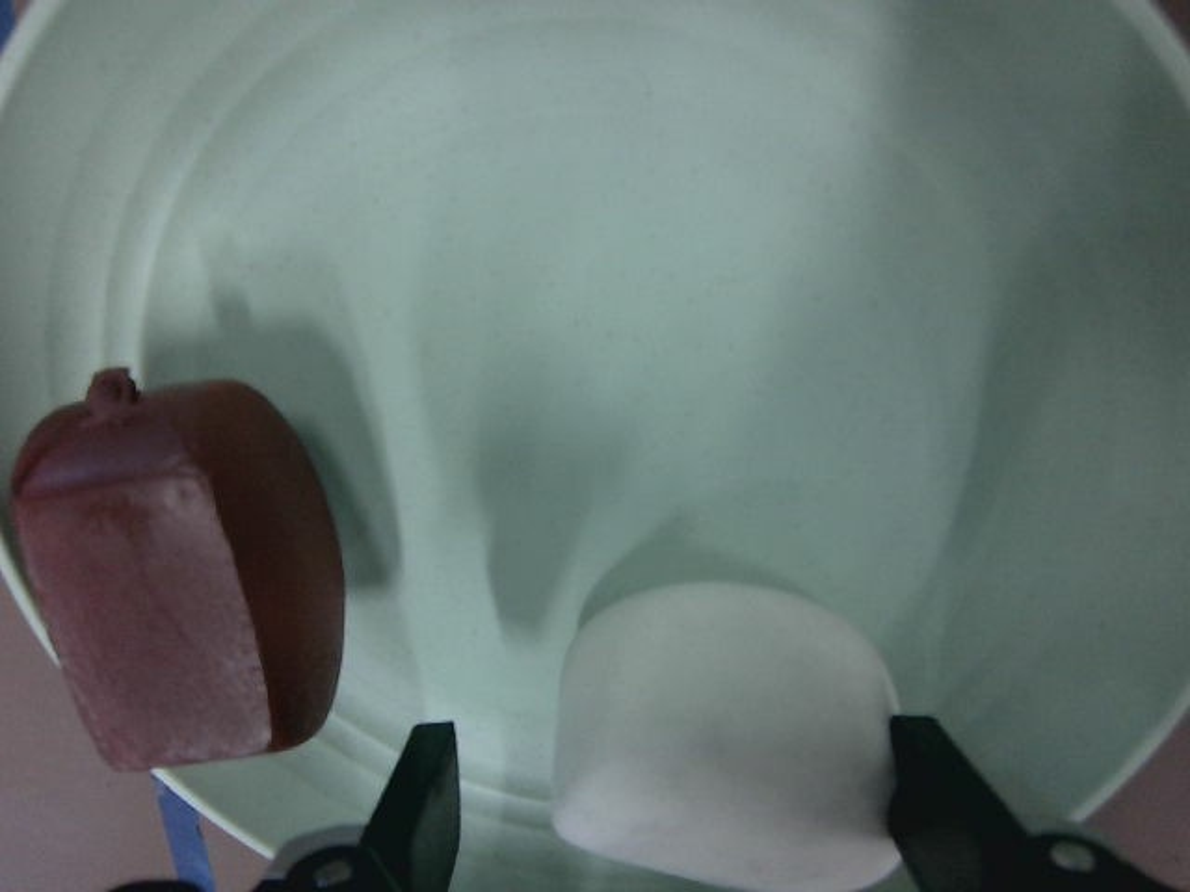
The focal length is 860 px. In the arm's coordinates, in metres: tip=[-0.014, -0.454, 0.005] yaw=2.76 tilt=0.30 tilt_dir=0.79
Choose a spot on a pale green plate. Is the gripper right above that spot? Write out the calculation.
Pale green plate: at (651, 279)
Spot straight below the gripper: (666, 758)
Gap right in the image ≈ -0.004 m
Gap up in the image ≈ 0.088 m
Image right, in the arm's axes = (cos(yaw), sin(yaw)) = (cos(2.76), sin(2.76)) = (-0.928, 0.372)
Image up, in the arm's axes = (-sin(yaw), cos(yaw)) = (-0.372, -0.928)
Move = gap right × image right + gap up × image up = -0.004 × (-0.928, 0.372) + 0.088 × (-0.372, -0.928) = (-0.029, -0.083) m
Goal = tip + move = (-0.014, -0.454) + (-0.029, -0.083) = (-0.043, -0.537) m
Distance to move = √((-0.029)² + (-0.083)²) = 0.088 m
Lined up (within 0.02 m)? 0.088 ≥ 0.02, so no
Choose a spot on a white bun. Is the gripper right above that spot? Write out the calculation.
White bun: at (716, 733)
Spot straight below the gripper: (666, 758)
Gap right in the image ≈ 0.009 m
Gap up in the image ≈ 0.022 m
Image right, in the arm's axes = (cos(yaw), sin(yaw)) = (cos(2.76), sin(2.76)) = (-0.928, 0.372)
Image up, in the arm's axes = (-sin(yaw), cos(yaw)) = (-0.372, -0.928)
Move = gap right × image right + gap up × image up = 0.009 × (-0.928, 0.372) + 0.022 × (-0.372, -0.928) = (-0.017, -0.017) m
Goal = tip + move = (-0.014, -0.454) + (-0.017, -0.017) = (-0.031, -0.471) m
Distance to move = √((-0.017)² + (-0.017)²) = 0.024 m
Lined up (within 0.02 m)? 0.024 ≥ 0.02, so no
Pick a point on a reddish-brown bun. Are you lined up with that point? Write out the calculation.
Reddish-brown bun: at (177, 567)
Spot straight below the gripper: (666, 758)
Gap right in the image ≈ -0.069 m
Gap up in the image ≈ 0.053 m
Image right, in the arm's axes = (cos(yaw), sin(yaw)) = (cos(2.76), sin(2.76)) = (-0.928, 0.372)
Image up, in the arm's axes = (-sin(yaw), cos(yaw)) = (-0.372, -0.928)
Move = gap right × image right + gap up × image up = -0.069 × (-0.928, 0.372) + 0.053 × (-0.372, -0.928) = (0.044, -0.075) m
Goal = tip + move = (-0.014, -0.454) + (0.044, -0.075) = (0.030, -0.529) m
Distance to move = √(0.044² + (-0.075)²) = 0.087 m
Lined up (within 0.02 m)? 0.087 ≥ 0.02, so no
